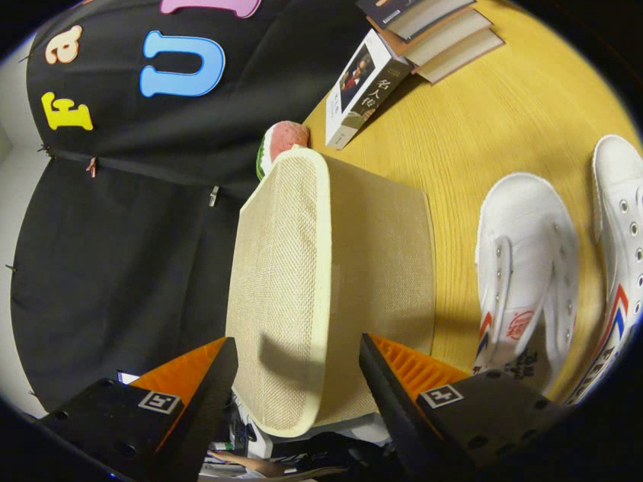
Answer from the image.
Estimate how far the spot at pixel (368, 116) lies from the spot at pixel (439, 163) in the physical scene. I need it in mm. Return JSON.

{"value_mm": 183}

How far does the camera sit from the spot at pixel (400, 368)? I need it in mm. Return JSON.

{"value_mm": 102}

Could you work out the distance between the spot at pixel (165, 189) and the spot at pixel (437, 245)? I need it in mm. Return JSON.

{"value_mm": 1212}

